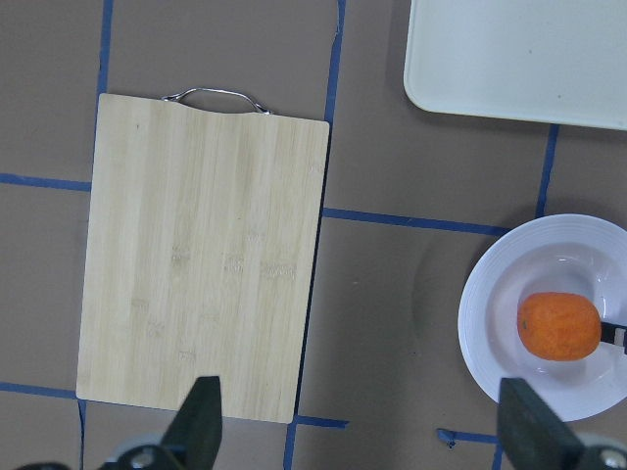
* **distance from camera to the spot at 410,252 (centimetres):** 49.8
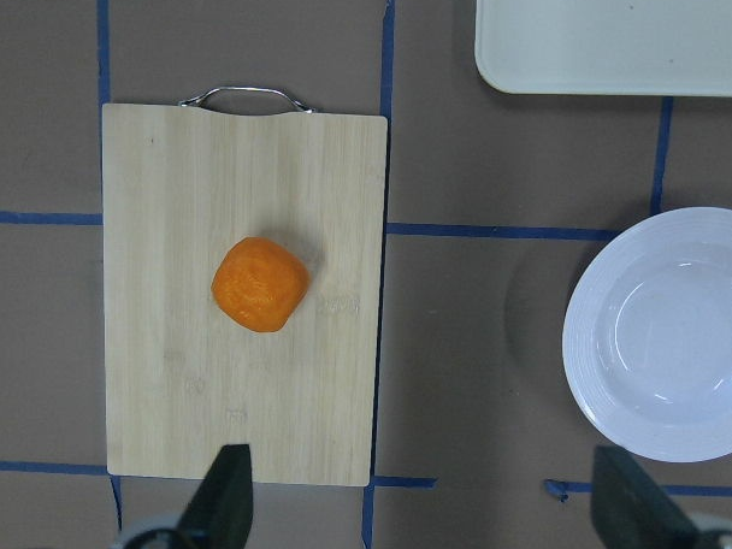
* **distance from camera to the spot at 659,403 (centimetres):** 50.0
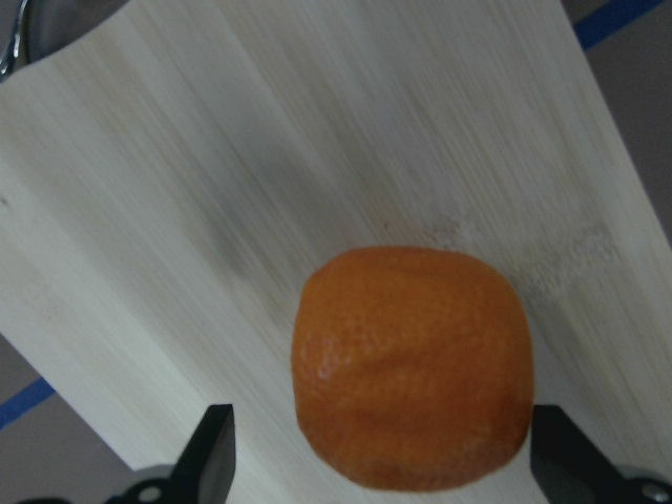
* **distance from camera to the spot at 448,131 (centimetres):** 15.5
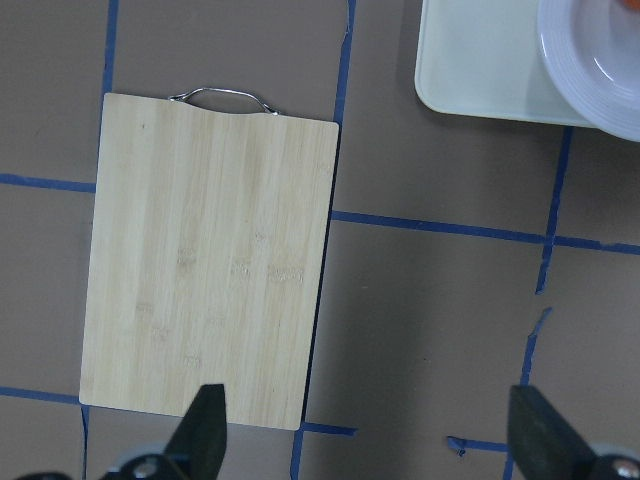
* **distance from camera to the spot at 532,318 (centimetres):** 50.0
